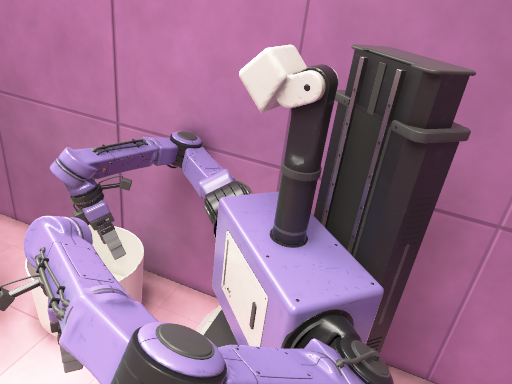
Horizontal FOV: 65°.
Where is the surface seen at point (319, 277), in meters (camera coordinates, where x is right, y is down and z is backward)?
(0.099, 0.134, -0.623)

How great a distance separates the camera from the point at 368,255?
27.11 inches

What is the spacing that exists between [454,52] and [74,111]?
111.8 centimetres

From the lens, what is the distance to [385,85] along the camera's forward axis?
62.0 centimetres

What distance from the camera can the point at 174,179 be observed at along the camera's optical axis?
1.263m

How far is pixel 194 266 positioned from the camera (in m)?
1.382

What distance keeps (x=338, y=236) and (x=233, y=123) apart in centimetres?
49.0

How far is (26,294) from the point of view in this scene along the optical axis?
1.316m

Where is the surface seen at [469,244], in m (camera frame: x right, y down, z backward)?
(0.529, 0.130, -0.989)

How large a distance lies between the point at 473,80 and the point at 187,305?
106.4 centimetres

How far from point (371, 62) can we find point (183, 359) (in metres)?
0.529

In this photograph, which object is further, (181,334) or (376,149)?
(376,149)

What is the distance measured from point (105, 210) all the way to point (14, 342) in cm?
59.4

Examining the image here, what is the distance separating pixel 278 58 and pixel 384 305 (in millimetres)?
480

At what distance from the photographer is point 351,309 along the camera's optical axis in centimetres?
60.6

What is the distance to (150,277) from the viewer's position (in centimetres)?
145.9

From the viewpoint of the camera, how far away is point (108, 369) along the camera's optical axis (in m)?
0.364

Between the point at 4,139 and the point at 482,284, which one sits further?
the point at 4,139

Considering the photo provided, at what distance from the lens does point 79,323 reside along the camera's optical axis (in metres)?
0.394

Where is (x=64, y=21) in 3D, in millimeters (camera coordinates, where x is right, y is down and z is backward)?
(-569, -506, -1185)

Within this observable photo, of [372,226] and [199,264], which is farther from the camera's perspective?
[199,264]

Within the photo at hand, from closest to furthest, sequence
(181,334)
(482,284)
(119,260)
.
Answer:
1. (181,334)
2. (482,284)
3. (119,260)

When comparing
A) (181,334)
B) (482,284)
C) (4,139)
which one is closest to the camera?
(181,334)
